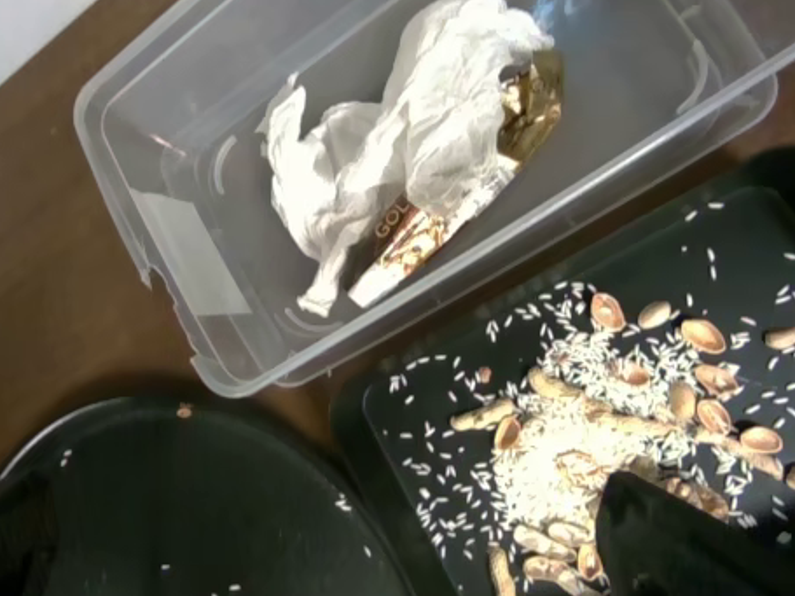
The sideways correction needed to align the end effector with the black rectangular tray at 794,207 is twenty-three centimetres right.
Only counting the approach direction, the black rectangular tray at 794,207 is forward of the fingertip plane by twenty centimetres.
